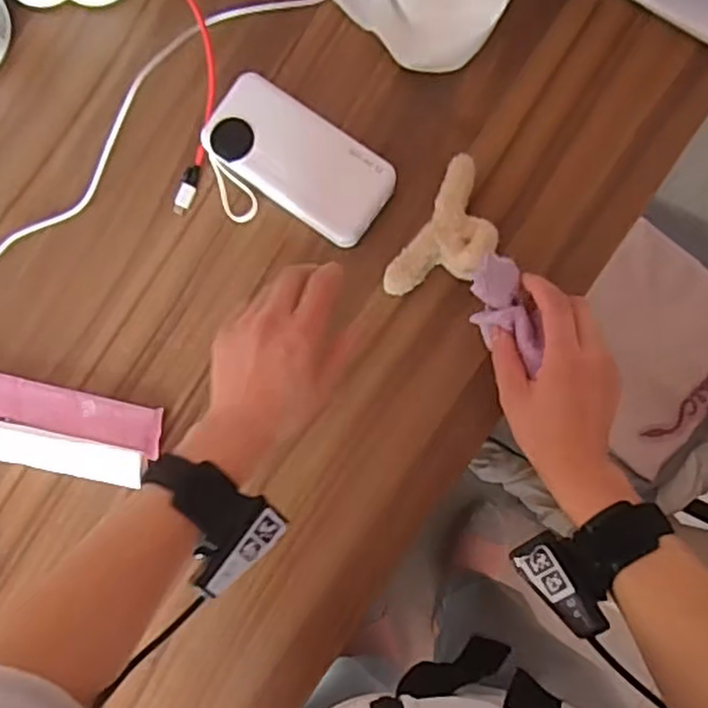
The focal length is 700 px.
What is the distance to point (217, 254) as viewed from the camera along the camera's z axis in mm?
564

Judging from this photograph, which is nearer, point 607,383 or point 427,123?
point 607,383

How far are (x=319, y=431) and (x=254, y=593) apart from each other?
0.446ft

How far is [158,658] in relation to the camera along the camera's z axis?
52.9 cm

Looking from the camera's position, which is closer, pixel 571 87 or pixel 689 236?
pixel 571 87

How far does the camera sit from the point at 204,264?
0.56 m

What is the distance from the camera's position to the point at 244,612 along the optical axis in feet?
1.72

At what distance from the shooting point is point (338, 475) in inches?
21.13

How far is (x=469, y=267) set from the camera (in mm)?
519

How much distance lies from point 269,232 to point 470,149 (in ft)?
0.55

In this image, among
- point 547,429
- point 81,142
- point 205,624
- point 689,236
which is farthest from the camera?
point 689,236

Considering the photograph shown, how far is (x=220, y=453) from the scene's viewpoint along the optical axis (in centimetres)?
42.5

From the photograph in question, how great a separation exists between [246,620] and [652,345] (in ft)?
1.73

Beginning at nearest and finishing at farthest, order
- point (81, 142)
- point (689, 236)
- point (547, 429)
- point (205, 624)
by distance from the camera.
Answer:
point (547, 429) → point (205, 624) → point (81, 142) → point (689, 236)

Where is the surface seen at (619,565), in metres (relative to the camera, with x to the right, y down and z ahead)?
(0.161, 0.129, 0.422)

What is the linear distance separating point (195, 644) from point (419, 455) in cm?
23.0

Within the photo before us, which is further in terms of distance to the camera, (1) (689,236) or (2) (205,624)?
(1) (689,236)

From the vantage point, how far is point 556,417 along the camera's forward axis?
45.4cm

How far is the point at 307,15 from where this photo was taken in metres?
0.58

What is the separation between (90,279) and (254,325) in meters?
0.21

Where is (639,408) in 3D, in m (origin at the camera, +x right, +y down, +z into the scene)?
(0.308, 0.062, 0.771)

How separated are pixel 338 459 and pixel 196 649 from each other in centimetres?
18.7

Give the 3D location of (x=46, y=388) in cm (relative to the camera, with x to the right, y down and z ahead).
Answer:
(-24.9, 2.9, 55.2)
